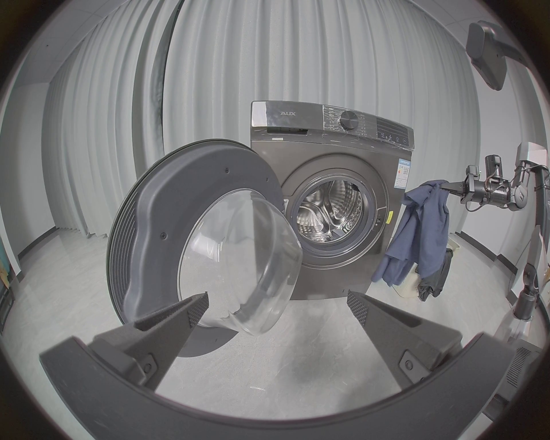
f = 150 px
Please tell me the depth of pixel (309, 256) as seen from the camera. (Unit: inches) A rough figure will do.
Around 23 in.

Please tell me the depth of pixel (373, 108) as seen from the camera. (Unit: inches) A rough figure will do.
Around 30 in.

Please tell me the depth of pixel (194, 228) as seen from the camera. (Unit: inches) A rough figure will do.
Around 7 in.

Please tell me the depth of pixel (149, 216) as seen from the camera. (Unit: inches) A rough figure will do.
Around 5 in.

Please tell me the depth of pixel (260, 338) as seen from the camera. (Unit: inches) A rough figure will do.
Around 21 in.

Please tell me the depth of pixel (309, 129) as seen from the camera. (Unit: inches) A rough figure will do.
Around 15 in.

